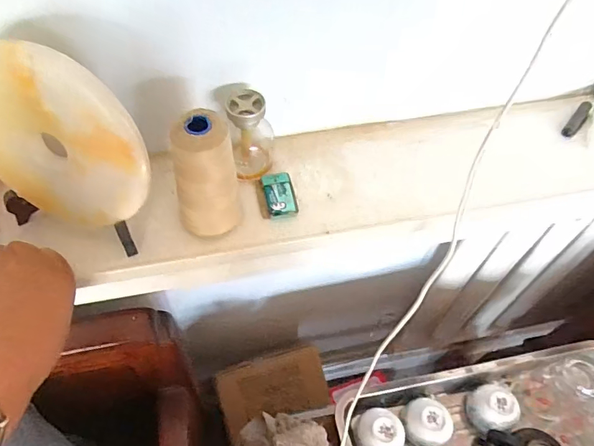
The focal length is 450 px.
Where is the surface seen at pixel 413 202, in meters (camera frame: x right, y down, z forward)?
(0.108, -0.020, 0.430)

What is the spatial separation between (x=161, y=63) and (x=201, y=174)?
116 millimetres

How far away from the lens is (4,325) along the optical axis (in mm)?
286

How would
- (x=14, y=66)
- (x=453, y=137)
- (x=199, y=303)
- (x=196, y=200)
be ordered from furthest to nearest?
(x=199, y=303)
(x=453, y=137)
(x=196, y=200)
(x=14, y=66)

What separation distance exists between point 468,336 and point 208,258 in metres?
0.776

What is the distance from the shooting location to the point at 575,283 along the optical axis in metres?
0.910

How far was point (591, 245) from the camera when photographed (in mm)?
760

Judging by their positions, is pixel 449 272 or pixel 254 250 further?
pixel 449 272

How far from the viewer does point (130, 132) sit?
0.306 meters

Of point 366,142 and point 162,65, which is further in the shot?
point 366,142

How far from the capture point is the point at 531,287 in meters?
0.850

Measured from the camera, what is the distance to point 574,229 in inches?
28.24

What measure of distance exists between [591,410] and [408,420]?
25.1cm

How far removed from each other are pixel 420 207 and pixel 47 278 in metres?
0.324

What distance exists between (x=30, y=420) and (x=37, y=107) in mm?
296

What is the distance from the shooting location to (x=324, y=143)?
47.1cm

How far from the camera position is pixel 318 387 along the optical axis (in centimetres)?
75.7

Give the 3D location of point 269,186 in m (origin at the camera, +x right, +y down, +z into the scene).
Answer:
(-0.027, -0.035, 0.432)

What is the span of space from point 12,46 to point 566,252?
0.812 m

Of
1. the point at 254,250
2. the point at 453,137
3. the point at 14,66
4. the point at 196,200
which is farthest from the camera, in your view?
the point at 453,137

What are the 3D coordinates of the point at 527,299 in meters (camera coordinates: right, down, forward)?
(0.441, 0.147, 0.896)

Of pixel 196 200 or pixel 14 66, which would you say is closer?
pixel 14 66

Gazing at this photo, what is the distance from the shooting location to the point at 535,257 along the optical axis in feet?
2.522
